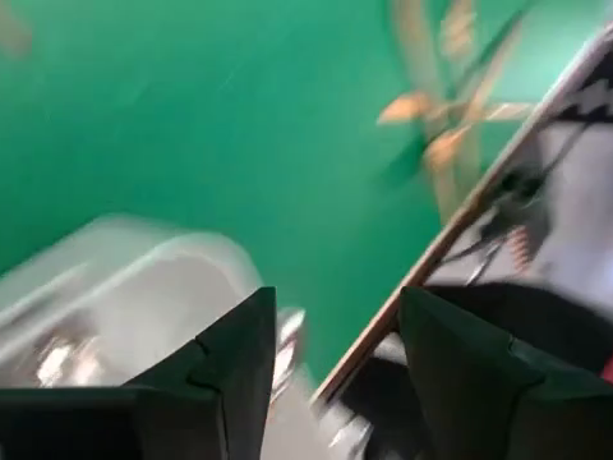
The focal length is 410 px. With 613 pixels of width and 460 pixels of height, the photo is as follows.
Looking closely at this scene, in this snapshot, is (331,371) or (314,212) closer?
(314,212)

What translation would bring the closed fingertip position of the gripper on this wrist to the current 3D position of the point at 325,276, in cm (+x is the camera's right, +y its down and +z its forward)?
(0.5, 1.4, 19.4)

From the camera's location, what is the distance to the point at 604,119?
0.701 m

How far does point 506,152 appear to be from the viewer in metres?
0.424

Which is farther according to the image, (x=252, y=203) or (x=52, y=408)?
(x=252, y=203)

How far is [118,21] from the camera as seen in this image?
18.1 cm

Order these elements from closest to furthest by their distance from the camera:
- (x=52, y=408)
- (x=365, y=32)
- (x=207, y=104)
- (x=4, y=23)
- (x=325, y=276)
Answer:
(x=52, y=408) < (x=4, y=23) < (x=207, y=104) < (x=365, y=32) < (x=325, y=276)

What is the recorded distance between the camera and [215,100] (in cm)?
21.8

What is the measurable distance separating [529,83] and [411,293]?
0.417 metres

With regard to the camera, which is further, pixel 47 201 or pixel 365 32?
pixel 365 32

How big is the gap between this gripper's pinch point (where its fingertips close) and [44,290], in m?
0.135

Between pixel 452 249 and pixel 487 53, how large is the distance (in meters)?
0.179

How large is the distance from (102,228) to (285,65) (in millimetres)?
135

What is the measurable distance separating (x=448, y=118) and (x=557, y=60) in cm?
20.8

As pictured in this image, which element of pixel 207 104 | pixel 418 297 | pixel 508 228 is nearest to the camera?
pixel 418 297

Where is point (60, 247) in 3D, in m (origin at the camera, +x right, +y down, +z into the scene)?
(-0.113, 0.008, 0.187)

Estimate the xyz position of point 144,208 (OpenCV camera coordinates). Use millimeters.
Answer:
(-82, -11, 208)

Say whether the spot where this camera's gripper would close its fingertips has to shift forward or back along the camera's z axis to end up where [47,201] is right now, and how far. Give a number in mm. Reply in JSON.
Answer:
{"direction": "forward", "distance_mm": 70}

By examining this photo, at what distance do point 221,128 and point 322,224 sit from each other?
0.100 meters

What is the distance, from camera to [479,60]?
36.2 centimetres

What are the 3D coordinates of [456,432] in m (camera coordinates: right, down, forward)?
(0.028, 0.038, 0.077)

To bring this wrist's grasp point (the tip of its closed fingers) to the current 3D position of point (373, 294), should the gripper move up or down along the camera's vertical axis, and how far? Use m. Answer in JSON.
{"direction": "down", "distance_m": 0.034}

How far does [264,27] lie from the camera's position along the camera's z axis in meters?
0.227

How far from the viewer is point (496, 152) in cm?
41.3

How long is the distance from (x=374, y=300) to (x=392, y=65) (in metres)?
0.185

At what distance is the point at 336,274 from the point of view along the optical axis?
311 millimetres

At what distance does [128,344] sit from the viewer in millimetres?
212
